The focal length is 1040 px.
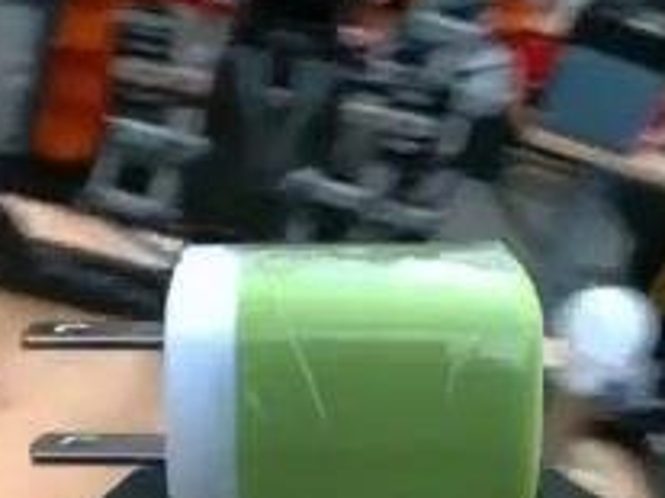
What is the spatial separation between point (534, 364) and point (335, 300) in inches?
0.75

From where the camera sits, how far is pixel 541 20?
2.344 m

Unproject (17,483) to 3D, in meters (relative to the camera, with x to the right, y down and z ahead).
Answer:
(-0.180, 0.134, 0.569)

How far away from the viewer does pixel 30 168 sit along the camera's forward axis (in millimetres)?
2627

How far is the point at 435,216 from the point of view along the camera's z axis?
2.440 m

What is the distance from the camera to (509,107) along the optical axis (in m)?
2.306

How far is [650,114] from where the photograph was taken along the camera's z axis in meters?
2.271

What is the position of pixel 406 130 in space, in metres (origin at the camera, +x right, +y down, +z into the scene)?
(0.156, -0.258, 2.350)

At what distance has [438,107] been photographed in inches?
91.04

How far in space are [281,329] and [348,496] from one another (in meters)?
0.017

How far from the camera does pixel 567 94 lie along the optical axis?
2261mm

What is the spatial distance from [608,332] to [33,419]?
1.275 feet

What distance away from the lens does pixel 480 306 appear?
0.096 m

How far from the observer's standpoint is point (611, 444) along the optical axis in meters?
0.851

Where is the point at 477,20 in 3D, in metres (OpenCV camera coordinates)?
(0.302, -0.484, 2.306)
